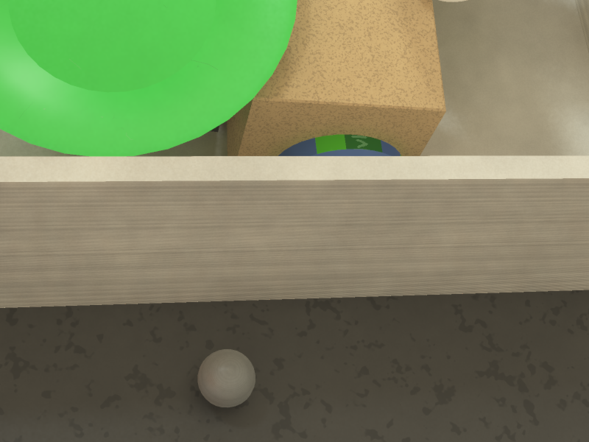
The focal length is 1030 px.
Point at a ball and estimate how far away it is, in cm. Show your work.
Pixel: (226, 378)
Endpoints: (197, 378), (255, 378)
Span in the image = 255 − 197 = 58 px
Real span ≈ 2.5 cm
Distance from the camera = focal length × real span / span in the image = 1030 × 2.5 / 58 = 44.4 cm
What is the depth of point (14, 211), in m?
0.374
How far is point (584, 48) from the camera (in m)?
0.579
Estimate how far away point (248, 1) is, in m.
0.436
